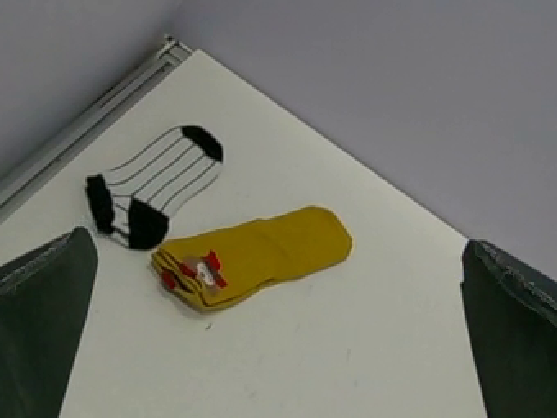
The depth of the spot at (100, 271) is 64.0 cm.
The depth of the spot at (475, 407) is 76.6 cm.
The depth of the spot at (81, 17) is 62.0 cm.
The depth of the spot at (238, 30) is 90.1 cm.
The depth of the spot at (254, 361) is 66.0 cm.
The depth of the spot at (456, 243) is 94.1 cm.
